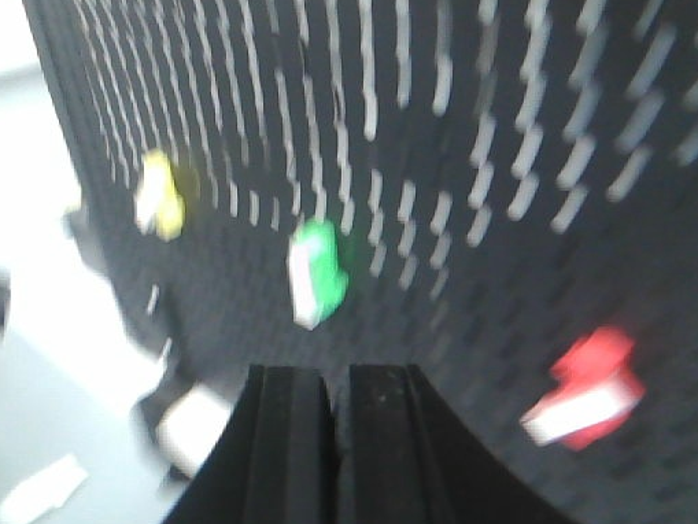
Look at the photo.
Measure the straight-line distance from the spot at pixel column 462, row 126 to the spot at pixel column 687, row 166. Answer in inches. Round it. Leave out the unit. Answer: 3
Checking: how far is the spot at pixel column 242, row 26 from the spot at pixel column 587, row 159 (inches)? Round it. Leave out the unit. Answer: 6
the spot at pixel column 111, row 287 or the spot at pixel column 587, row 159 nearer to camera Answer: spot at pixel column 587, row 159
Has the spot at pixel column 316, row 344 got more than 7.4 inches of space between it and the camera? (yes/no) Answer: yes
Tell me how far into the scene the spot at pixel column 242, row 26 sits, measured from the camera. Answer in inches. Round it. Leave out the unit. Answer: 11
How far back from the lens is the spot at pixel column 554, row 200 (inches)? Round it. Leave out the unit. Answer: 9
